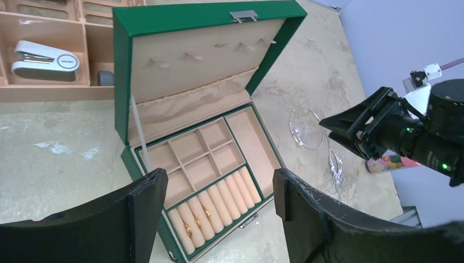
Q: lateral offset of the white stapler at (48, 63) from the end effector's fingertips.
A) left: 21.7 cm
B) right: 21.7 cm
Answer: A
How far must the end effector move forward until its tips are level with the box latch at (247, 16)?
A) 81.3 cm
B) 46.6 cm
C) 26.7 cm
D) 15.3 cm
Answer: D
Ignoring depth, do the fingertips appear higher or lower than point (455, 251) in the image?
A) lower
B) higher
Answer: B
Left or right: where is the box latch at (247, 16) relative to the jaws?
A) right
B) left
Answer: A
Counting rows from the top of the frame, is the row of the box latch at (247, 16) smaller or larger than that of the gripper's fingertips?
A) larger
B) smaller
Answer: B
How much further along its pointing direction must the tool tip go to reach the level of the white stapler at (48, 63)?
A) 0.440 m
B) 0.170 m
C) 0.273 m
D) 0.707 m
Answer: B
